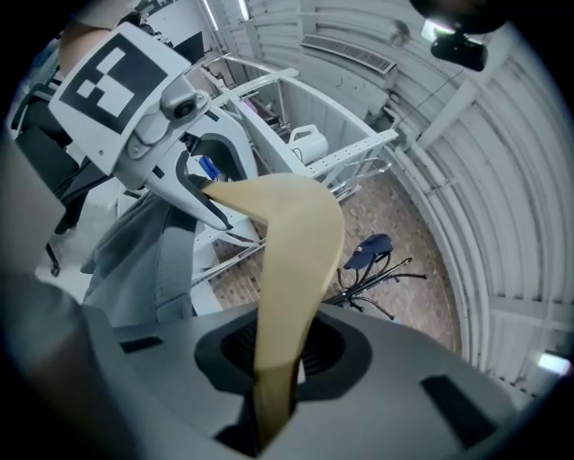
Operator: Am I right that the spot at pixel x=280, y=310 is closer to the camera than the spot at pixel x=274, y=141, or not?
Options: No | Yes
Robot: Yes
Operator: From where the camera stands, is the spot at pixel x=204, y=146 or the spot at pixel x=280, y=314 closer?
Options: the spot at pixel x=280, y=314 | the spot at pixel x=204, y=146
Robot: the spot at pixel x=280, y=314
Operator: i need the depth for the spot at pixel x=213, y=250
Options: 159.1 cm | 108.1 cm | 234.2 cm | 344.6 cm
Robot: 108.1 cm
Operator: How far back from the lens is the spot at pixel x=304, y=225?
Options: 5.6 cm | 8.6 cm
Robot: 8.6 cm
